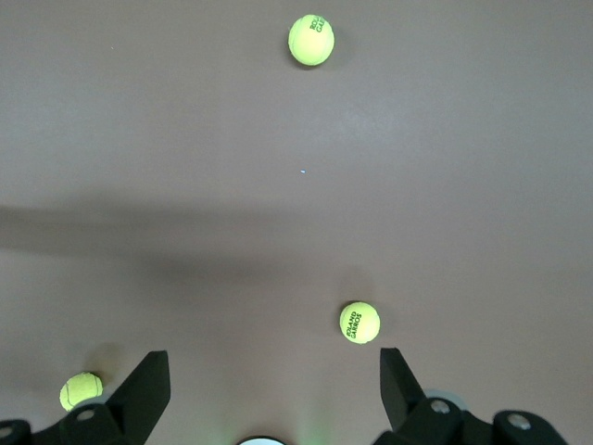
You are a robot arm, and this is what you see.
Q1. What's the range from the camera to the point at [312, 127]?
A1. The distance between the lens and the point at [312, 127] is 59.3 cm.

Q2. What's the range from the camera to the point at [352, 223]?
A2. The distance between the lens and the point at [352, 223] is 62.0 cm.

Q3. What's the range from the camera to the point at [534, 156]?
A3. The distance between the lens and the point at [534, 156] is 59.8 cm.

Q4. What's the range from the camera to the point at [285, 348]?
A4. The distance between the lens and the point at [285, 348] is 66.3 cm.

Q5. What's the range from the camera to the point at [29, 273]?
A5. The distance between the lens and the point at [29, 273] is 64.1 cm.

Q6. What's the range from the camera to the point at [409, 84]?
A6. The distance between the lens and the point at [409, 84] is 57.9 cm.

